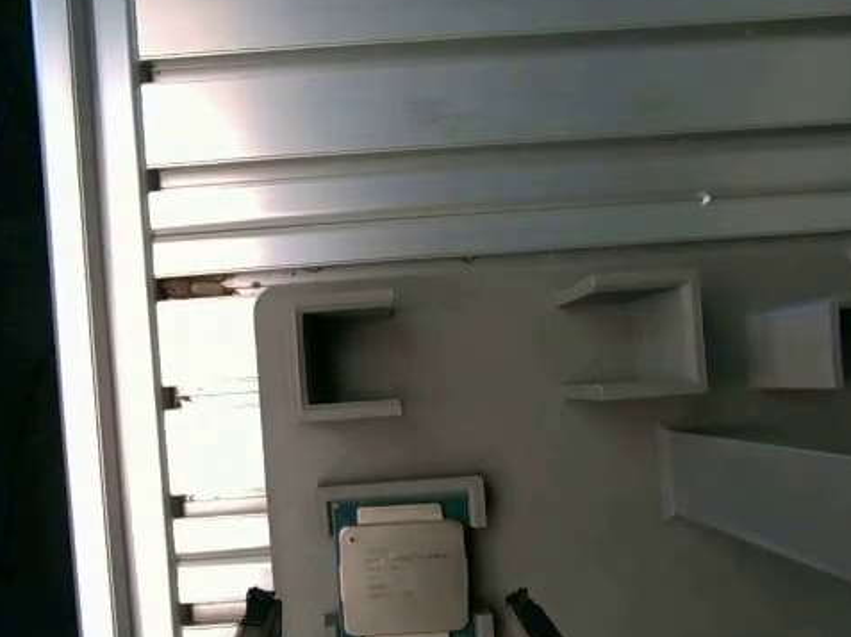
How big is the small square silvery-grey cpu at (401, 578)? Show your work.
True span ≈ 4.2 cm
Opposite edges: (342, 582), (466, 575)
Apparent span = √((466 − 342)² + (582 − 575)²) = 124 px
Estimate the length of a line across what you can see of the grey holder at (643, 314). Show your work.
True span ≈ 3.8 cm
Opposite edges: (626, 273), (636, 398)
Apparent span = √((636 − 626)² + (398 − 273)²) = 125 px
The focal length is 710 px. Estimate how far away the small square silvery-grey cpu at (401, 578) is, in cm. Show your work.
Distance from the camera = focal length × true span ÷ apparent span = 710 × 4.2 ÷ 124 = 24.0 cm
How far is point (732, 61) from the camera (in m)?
0.257
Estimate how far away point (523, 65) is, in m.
0.257
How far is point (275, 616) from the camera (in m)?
0.142
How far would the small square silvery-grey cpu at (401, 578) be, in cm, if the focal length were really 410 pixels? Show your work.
Distance from the camera = focal length × true span ÷ apparent span = 410 × 4.2 ÷ 124 = 13.9 cm
